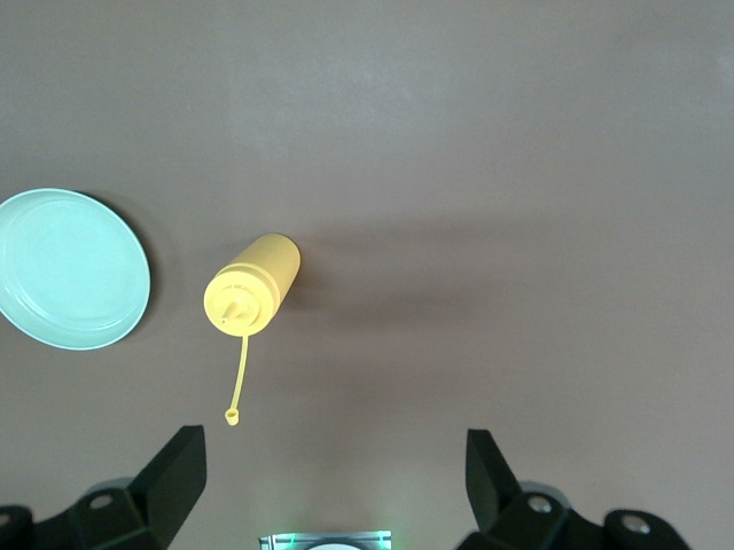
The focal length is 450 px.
The sideways correction needed to align the end effector with the yellow squeeze bottle seen at column 243, row 297 is 9.5 centimeters to the left.
Only counting the approach direction, the yellow squeeze bottle seen at column 243, row 297 is forward of the fingertip plane by 22.0 centimeters.
In the eye-in-hand camera, the up/down gap between the gripper's aim and the yellow squeeze bottle seen at column 243, row 297 is 1.7 centimeters up.
